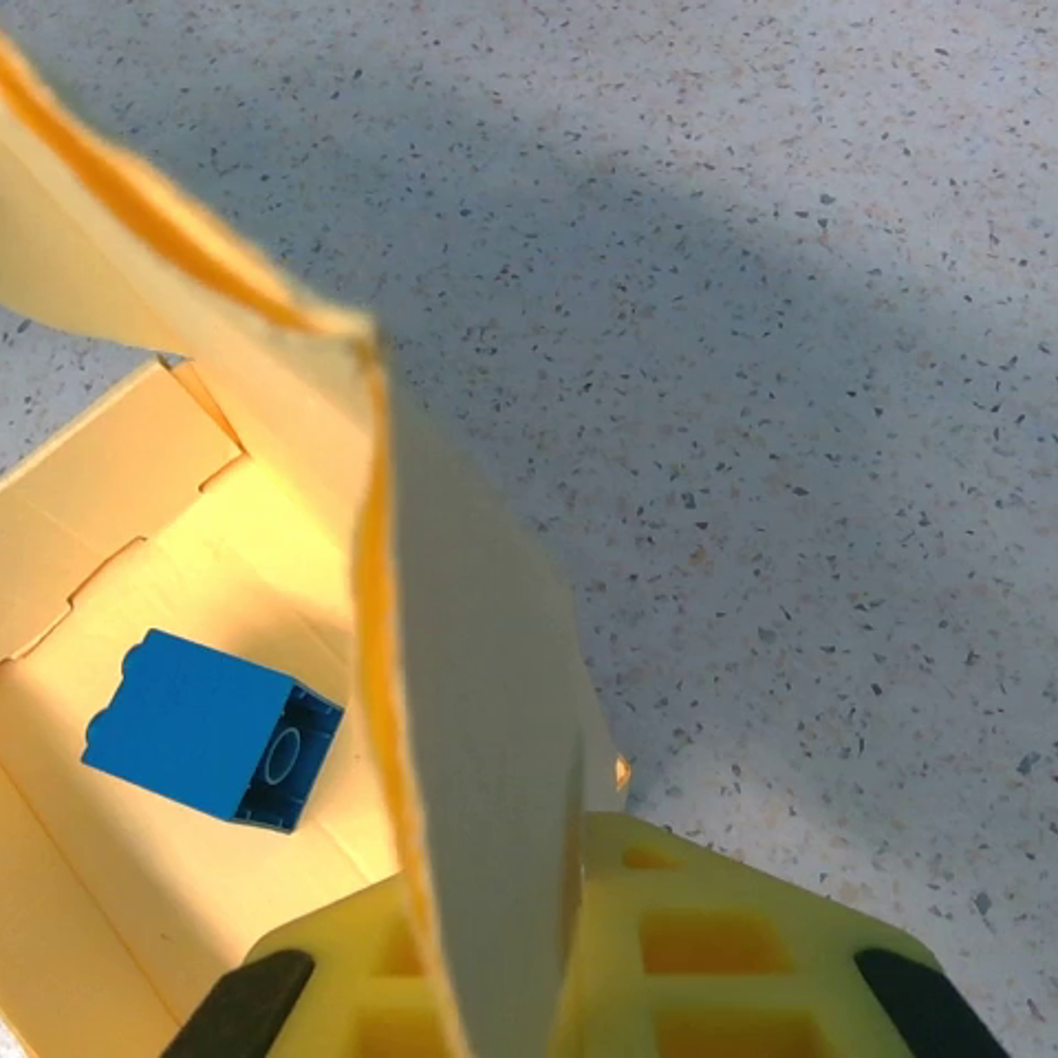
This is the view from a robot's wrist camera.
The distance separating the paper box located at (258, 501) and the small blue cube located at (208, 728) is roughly 74 mm.
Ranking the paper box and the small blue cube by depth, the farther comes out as the paper box.
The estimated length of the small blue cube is 49 mm.
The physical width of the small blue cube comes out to 31 mm.
